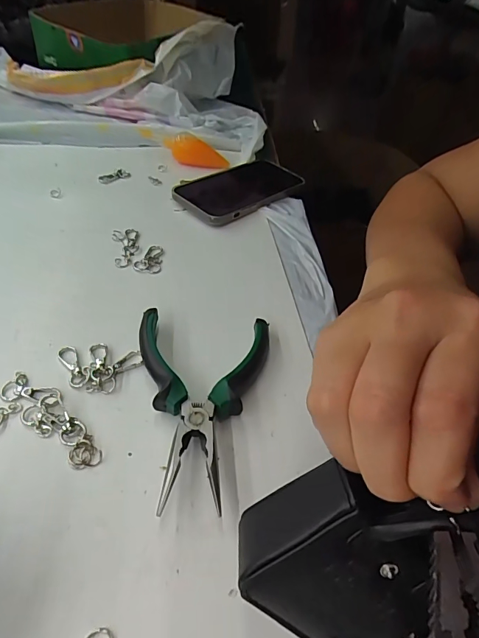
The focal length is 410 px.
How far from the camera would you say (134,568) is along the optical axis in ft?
0.691

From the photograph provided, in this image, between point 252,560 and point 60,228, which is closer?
point 252,560

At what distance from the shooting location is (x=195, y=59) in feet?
2.129

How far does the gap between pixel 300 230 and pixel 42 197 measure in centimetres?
28.5

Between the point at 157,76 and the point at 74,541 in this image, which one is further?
the point at 157,76

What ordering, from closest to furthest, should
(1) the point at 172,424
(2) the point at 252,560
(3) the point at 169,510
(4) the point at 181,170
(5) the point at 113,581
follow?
(2) the point at 252,560 → (5) the point at 113,581 → (3) the point at 169,510 → (1) the point at 172,424 → (4) the point at 181,170

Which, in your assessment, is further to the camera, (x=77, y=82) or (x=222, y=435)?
(x=77, y=82)

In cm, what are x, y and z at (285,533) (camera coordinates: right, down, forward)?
(1.8, 8.4, 16.1)

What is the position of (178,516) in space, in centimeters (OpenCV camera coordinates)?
(-3.4, 11.0, 22.9)

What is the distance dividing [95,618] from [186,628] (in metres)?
0.043

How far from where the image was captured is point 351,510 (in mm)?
150

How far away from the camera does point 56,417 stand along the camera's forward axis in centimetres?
26.1

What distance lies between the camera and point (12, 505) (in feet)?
0.744

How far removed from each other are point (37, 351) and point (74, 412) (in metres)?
0.069

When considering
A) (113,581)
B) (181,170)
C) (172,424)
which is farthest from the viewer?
(181,170)

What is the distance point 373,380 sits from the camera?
0.438 ft

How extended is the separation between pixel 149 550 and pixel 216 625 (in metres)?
0.048

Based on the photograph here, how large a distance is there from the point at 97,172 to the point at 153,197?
82 millimetres

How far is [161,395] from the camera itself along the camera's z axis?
26.2 cm

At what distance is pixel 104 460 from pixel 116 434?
0.017m

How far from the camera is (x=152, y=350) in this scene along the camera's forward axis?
0.956ft

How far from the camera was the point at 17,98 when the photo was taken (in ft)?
2.150

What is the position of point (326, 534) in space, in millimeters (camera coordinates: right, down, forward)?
(32, 80, 152)
